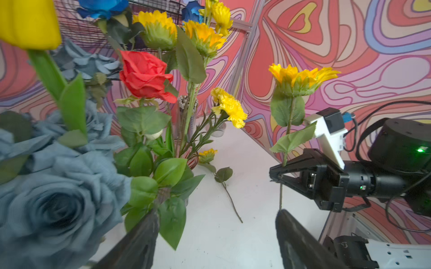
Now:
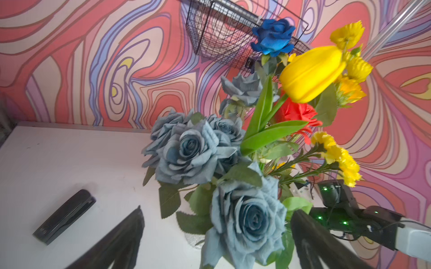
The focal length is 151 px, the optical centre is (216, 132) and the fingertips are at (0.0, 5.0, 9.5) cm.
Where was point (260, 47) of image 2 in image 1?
[86, 11]
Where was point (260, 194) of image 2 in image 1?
[53, 178]
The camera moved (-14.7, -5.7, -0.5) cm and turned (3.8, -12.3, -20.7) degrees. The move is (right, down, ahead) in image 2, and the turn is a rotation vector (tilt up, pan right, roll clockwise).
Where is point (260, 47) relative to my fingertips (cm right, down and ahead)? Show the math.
Same point in image 1: (86, 11)
Lens distortion: small
Without the rotation = (86, 11) rotated by (-3.8, 12.3, 20.7) degrees = (177, 12)
Disparity in x = 177 - 260 = -83 px
Pixels from centre = 177 - 216 = -39 px
Depth = (focal length × move right - pixels from centre × move ahead) / disparity = (151 × (-14.7) - (-39) × (-0.5)) / (-83) = (-2219.7 - 19.5) / (-83) = -2239.2 / (-83) = 27.0 cm
Right of the camera ≈ 7.9 cm
Down from the camera ≈ -14.3 cm
Offset = (right, down, depth) - fingertips = (7.9, -14.3, 27.0) - (0.0, 5.0, 9.5) = (7.9, -19.3, 17.5) cm
Is that point where the fingertips would close? no
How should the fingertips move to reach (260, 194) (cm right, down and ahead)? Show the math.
Same point in image 1: (53, 178)
Lens distortion: small
Without the rotation = (53, 178) rotated by (-3.8, 12.3, 20.7) degrees = (103, 134)
Disparity in x = 103 - 260 = -157 px
Pixels from centre = 103 - 216 = -113 px
Depth = (focal length × move right - pixels from centre × move ahead) / disparity = (151 × (-14.7) - (-113) × (-0.5)) / (-157) = (-2219.7 - 56.5) / (-157) = -2276.2 / (-157) = 14.5 cm
Right of the camera ≈ 4.3 cm
Down from the camera ≈ 5.6 cm
Offset = (right, down, depth) - fingertips = (4.3, 5.6, 14.5) - (0.0, 5.0, 9.5) = (4.3, 0.6, 5.0) cm
Is that point where the fingertips would close? no
